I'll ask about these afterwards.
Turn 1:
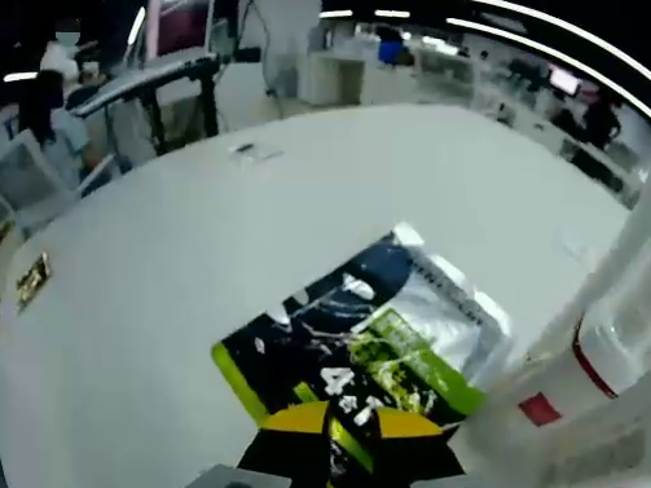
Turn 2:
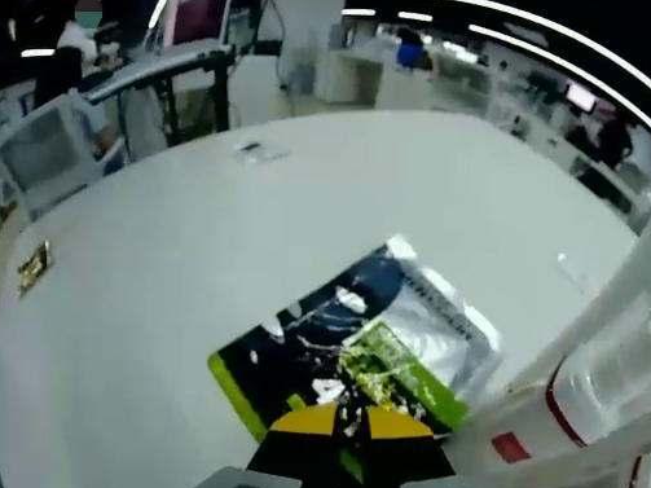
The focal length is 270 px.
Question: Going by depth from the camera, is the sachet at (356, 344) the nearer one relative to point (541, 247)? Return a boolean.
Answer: True

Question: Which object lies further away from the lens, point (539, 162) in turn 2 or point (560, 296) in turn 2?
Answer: Point (539, 162) in turn 2.

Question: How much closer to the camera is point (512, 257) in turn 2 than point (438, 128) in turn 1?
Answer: 9.8 inches.

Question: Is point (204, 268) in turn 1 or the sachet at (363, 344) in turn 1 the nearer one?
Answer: The sachet at (363, 344) in turn 1.

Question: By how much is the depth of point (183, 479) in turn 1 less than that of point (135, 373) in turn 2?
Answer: 1.6 inches.

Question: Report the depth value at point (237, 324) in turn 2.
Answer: 6.0 inches.

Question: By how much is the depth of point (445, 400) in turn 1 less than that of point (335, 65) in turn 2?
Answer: 103.3 inches.

